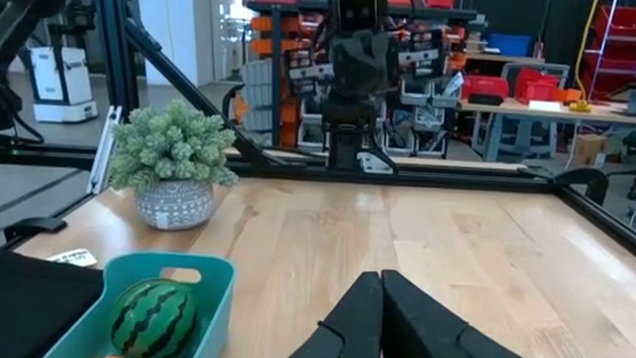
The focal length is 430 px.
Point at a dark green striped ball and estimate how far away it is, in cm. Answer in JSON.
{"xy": [154, 309], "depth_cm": 28.9}
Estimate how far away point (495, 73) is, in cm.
303.2
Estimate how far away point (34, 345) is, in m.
0.301
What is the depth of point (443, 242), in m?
0.519
